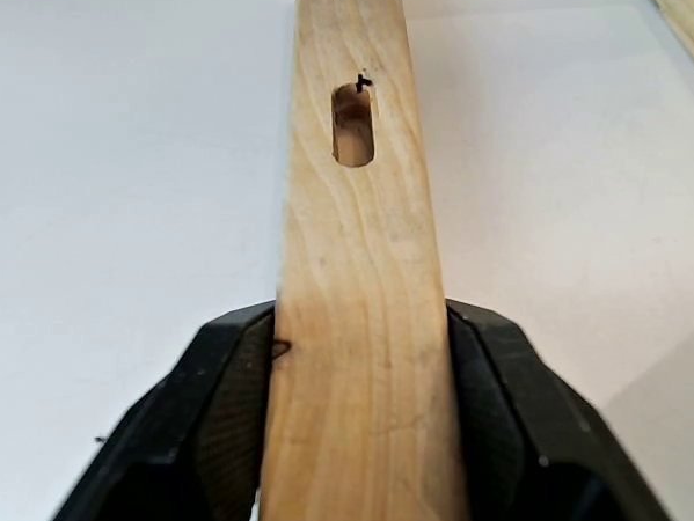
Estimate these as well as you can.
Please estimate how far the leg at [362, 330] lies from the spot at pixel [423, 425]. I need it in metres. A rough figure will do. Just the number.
0.02
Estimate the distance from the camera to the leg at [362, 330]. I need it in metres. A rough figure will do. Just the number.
0.08
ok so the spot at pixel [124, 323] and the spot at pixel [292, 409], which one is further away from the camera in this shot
spot at pixel [124, 323]
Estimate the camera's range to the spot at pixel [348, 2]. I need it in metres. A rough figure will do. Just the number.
0.13
